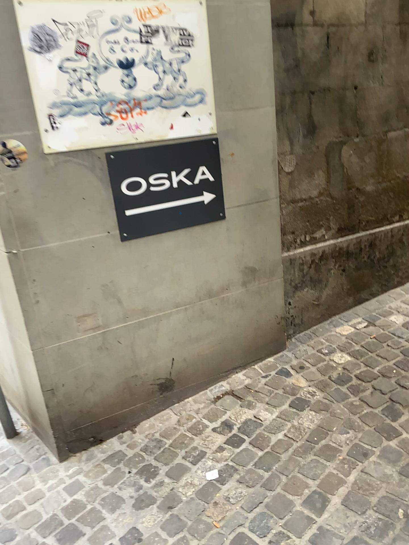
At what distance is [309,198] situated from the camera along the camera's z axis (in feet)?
8.71

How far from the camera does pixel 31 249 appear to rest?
1.92 meters

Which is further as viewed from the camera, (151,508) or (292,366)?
(292,366)

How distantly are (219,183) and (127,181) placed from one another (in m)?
0.48

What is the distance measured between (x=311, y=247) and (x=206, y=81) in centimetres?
117

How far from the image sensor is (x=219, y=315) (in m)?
2.46

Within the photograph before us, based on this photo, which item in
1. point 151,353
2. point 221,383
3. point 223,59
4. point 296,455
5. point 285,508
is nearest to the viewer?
point 285,508

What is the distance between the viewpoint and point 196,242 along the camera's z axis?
229cm

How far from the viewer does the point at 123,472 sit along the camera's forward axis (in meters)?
2.04

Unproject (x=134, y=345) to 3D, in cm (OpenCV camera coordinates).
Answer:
(-35, 39, 227)

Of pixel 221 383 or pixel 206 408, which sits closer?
pixel 206 408

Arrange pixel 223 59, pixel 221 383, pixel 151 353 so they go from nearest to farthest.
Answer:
pixel 223 59 → pixel 151 353 → pixel 221 383

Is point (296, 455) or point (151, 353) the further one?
point (151, 353)

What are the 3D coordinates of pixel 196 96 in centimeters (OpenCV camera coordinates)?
(-3, -79, 209)

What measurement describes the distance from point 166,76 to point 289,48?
0.77 metres

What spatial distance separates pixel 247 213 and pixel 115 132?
31.5 inches

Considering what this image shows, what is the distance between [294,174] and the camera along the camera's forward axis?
2.57 metres

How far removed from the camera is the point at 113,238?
2082 millimetres

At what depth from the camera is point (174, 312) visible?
233cm

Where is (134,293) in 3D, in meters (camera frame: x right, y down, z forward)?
(-0.34, 0.13, 2.20)

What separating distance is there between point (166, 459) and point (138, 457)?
14 centimetres

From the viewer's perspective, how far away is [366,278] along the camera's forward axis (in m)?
3.01

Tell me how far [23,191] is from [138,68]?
715 millimetres
